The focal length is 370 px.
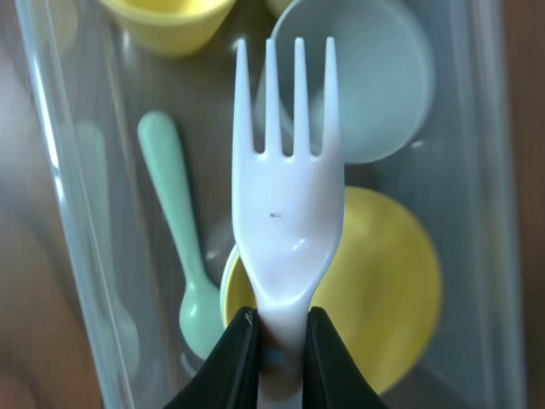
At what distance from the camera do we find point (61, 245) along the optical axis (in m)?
0.22

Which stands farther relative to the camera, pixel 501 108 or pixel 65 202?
pixel 501 108

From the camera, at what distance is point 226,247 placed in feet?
0.79

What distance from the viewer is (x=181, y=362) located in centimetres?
24.3

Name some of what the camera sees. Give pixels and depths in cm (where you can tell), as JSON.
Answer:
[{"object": "yellow bowl", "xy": [395, 283], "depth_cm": 19.6}, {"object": "white plastic fork", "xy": [284, 170]}, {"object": "mint spoon", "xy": [174, 194], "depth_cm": 22.8}]

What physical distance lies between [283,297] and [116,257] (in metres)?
0.17

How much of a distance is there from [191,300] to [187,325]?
0.01 meters

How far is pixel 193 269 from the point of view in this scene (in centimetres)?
22.6

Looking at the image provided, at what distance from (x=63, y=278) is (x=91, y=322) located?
0.104ft

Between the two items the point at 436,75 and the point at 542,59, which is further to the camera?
the point at 542,59

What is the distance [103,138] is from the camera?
0.721 ft

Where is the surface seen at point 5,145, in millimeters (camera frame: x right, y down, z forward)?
(-151, -33, 208)

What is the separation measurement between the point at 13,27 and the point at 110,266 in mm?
145

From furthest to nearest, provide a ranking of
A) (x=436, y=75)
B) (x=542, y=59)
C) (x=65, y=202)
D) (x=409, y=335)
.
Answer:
(x=542, y=59) → (x=436, y=75) → (x=65, y=202) → (x=409, y=335)

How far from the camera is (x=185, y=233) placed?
227 mm

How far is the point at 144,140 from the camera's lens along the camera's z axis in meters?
0.22

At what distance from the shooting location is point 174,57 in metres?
0.23

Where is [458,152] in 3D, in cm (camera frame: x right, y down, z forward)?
(14.2, -3.9, 27.8)
